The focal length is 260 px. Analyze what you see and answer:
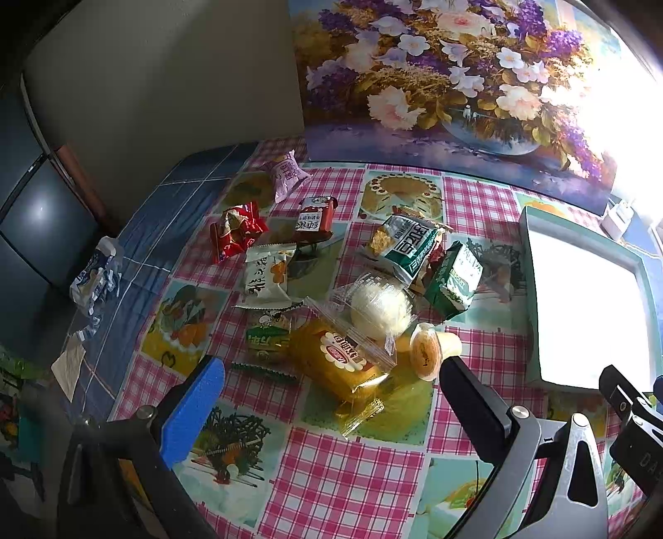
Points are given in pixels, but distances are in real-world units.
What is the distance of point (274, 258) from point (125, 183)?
3.364 feet

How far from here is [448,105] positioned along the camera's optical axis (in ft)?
0.912

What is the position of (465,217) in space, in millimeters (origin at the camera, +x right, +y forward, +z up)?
(181, 298, 90)

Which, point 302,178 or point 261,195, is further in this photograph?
point 261,195

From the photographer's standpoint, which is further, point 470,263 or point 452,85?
point 452,85

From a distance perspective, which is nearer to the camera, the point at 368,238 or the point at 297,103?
the point at 368,238

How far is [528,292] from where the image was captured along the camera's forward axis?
0.742 feet

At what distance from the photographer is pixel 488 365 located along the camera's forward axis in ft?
0.660

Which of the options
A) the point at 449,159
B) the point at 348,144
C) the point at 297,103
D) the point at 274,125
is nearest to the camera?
the point at 449,159

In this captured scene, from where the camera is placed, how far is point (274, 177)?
0.359 metres

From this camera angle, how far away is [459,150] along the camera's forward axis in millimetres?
322

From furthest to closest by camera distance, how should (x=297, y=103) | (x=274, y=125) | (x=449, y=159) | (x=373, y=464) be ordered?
(x=274, y=125) → (x=297, y=103) → (x=449, y=159) → (x=373, y=464)

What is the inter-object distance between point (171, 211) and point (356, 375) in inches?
18.84

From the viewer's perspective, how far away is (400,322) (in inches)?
8.23

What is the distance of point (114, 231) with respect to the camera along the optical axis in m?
1.060

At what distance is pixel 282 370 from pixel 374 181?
29.2 cm

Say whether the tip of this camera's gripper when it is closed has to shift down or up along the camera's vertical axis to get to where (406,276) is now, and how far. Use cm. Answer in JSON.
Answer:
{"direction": "up", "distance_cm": 4.2}

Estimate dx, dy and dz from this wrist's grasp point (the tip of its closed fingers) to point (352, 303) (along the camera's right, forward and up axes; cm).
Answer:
(1.9, 8.2, 1.9)

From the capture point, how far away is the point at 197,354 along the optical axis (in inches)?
10.19

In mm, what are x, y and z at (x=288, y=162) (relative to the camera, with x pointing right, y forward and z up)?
(-65, 361, 189)

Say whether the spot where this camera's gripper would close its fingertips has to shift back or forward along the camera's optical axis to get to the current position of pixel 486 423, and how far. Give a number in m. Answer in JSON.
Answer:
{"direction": "back", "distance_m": 0.068}

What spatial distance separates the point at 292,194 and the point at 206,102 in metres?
0.403

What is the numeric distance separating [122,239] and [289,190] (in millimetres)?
424

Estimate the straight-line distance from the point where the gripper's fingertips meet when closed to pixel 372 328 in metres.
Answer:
0.080

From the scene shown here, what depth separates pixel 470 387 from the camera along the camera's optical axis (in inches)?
3.00

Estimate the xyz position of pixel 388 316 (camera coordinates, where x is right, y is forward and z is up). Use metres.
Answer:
(0.048, 0.205, -0.027)

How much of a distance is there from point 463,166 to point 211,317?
1.404 ft
